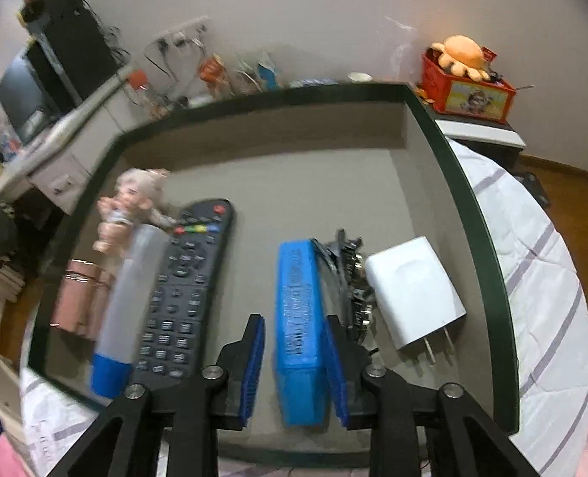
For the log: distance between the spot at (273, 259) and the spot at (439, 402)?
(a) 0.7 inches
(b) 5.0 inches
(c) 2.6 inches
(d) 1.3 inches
(b) 5.0 inches
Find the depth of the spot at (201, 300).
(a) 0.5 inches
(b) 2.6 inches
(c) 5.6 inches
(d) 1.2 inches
(c) 5.6 inches
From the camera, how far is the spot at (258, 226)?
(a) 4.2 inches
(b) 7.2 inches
(b) 7.2 inches
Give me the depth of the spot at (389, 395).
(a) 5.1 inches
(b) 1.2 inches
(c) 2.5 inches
(c) 2.5 inches
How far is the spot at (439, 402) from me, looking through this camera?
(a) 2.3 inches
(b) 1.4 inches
(a) 2.3 inches
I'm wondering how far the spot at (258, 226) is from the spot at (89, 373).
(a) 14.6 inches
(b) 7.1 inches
(b) 7.1 inches
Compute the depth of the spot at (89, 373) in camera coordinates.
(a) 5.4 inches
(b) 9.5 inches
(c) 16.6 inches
(a) 5.4 inches
